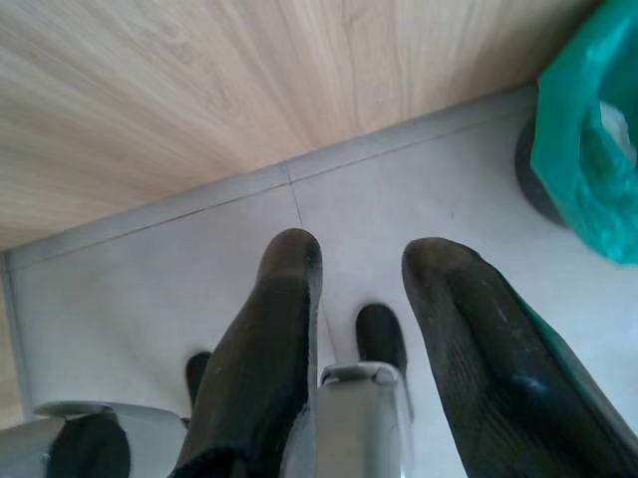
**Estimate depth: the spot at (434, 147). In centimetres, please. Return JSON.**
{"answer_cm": 62.1}

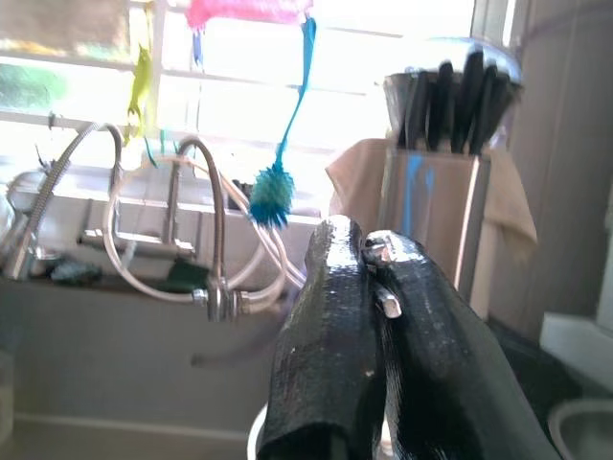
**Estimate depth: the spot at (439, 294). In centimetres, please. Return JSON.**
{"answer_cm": 6.6}

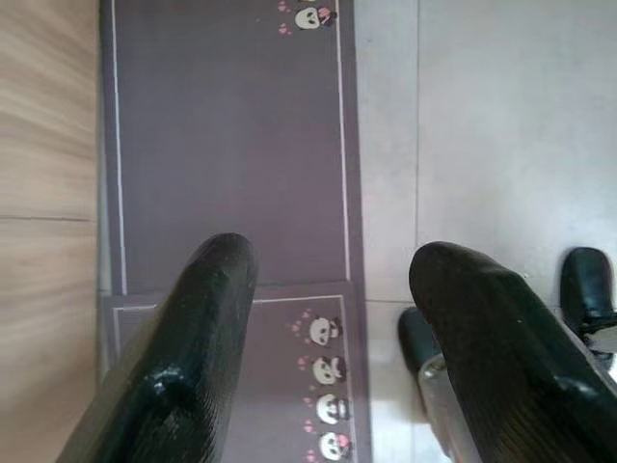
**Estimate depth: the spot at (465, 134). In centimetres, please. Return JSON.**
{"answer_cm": 63.8}

